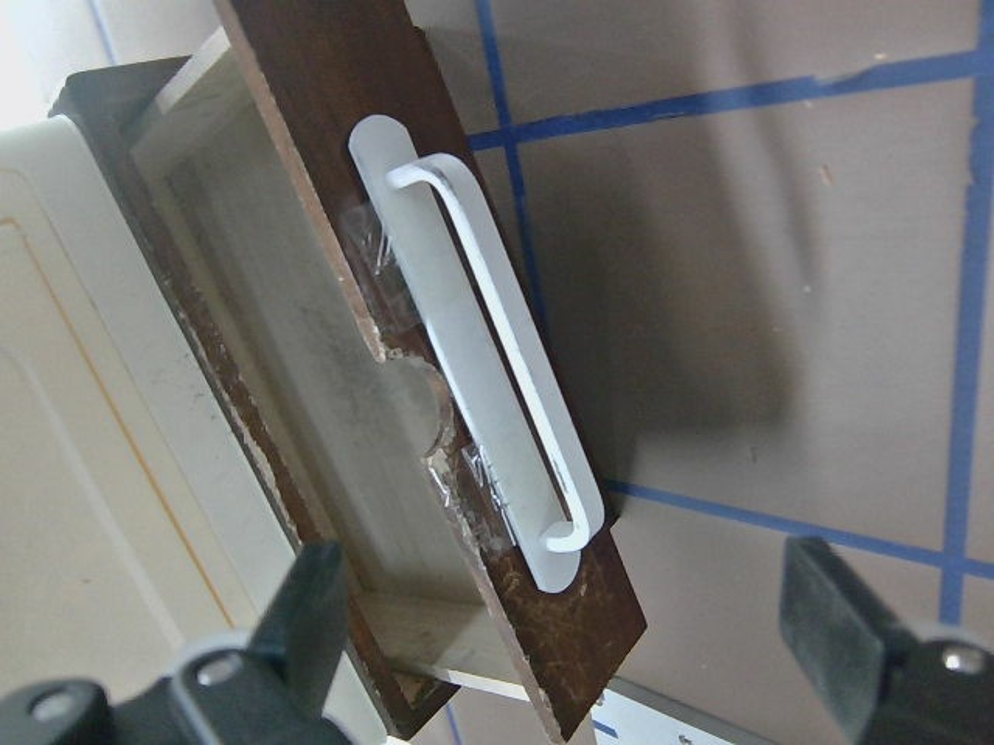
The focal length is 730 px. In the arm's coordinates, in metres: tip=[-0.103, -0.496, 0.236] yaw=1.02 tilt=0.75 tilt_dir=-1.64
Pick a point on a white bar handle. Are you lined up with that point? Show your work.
White bar handle: at (440, 169)
Where the gripper would land if lowered vertically: (891, 240)
Offset right in the picture ~ -0.110 m
Offset up in the picture ~ 0.049 m
Picture right, in the arm's axes = (cos(yaw), sin(yaw)) = (cos(1.02), sin(1.02)) = (0.523, 0.852)
Picture up, in the arm's axes = (-sin(yaw), cos(yaw)) = (-0.852, 0.523)
Move = offset right * picture right + offset up * picture up = -0.110 * (0.523, 0.852) + 0.049 * (-0.852, 0.523) = (-0.099, -0.068) m
New position = tip + move = (-0.103, -0.496) + (-0.099, -0.068) = (-0.202, -0.564) m
Distance to move = sqrt((-0.099)**2 + (-0.068)**2) = 0.120 m
Lined up (within 0.02 m)? 0.120 >= 0.02, so no
